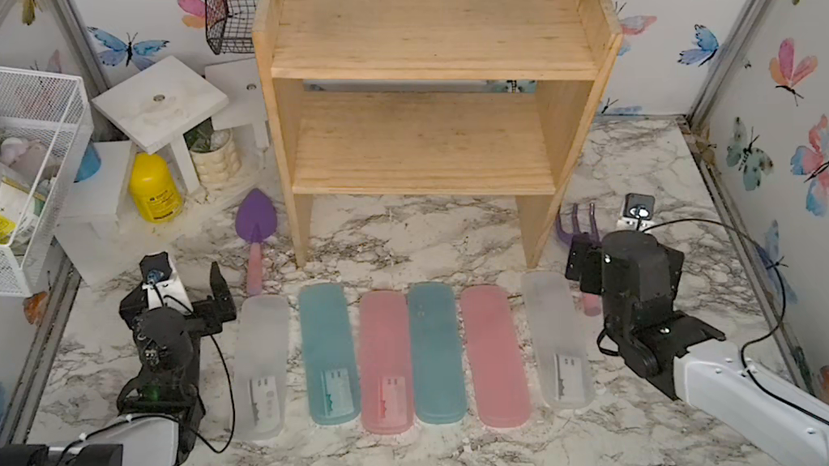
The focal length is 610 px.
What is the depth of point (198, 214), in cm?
108.4
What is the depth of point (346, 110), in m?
0.955
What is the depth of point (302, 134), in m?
0.924
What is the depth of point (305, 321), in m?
0.964
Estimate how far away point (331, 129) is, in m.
0.929
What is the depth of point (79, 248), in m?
1.027
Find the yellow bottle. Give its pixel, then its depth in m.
(154, 189), 0.994 m
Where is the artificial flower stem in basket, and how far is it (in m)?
(6, 148), 0.766 m
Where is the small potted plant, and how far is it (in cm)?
(214, 152), 106.5 cm
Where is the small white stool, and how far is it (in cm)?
(157, 107), 94.2 cm
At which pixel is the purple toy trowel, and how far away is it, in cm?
(256, 215), 109.4 cm
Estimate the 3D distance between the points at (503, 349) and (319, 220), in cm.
38.1
